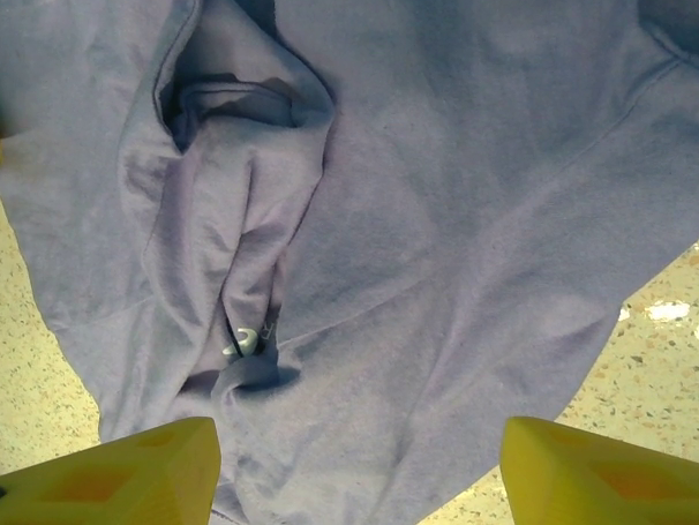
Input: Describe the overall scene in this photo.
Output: A large piece of greyish-blue fabric, which looks like a garment, lies spread and wrinkled over a pale speckled surface. It is bunched into folds on the left, where a bit of white lettering shows. Two yellow gripper fingers reach in from the bottom corners.
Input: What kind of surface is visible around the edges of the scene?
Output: It is a pale, speckled floor-like surface with small brownish flecks.
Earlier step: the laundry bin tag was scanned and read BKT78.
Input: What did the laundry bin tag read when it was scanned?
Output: BKT78
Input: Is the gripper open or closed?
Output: It is open.
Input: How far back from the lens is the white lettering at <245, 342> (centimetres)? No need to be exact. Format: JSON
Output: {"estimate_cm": 22}
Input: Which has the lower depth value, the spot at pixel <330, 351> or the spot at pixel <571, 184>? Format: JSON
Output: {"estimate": "spot at pixel <571, 184>"}
